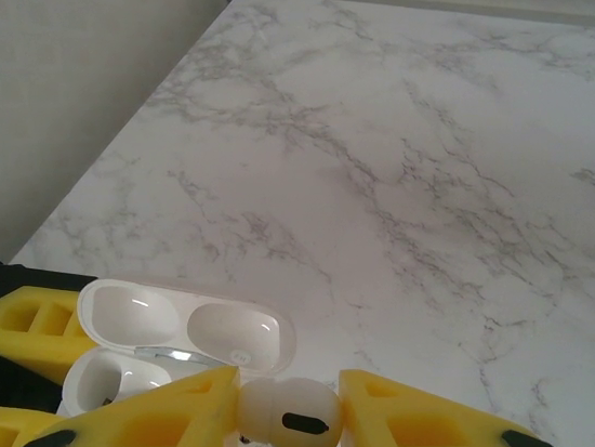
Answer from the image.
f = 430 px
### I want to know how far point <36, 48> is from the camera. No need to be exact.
Around 55 centimeters.

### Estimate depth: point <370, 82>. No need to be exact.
Around 49 centimeters.

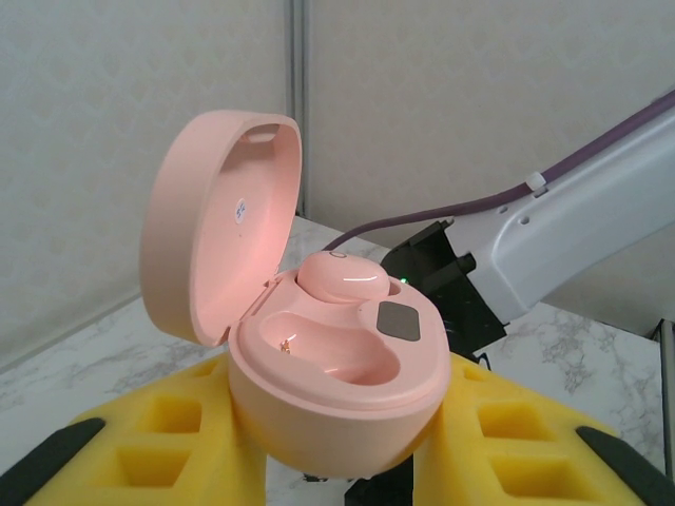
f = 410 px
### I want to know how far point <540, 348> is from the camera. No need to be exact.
Around 59 centimeters.

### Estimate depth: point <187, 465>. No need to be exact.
Around 6 centimeters.

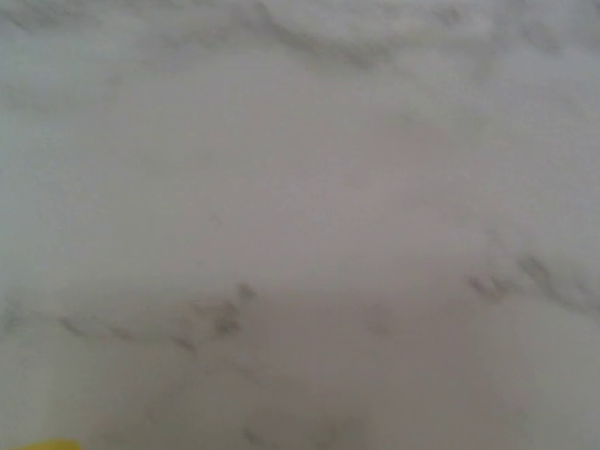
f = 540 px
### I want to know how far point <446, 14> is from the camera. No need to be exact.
Around 20 centimeters.

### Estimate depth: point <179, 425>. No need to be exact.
Around 12 centimeters.

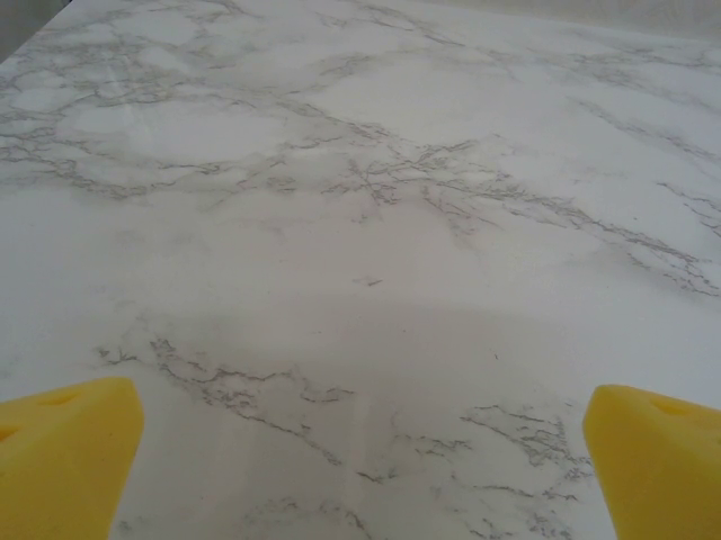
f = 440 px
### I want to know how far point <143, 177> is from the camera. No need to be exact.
Around 22 centimeters.

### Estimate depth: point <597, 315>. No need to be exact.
Around 19 centimeters.

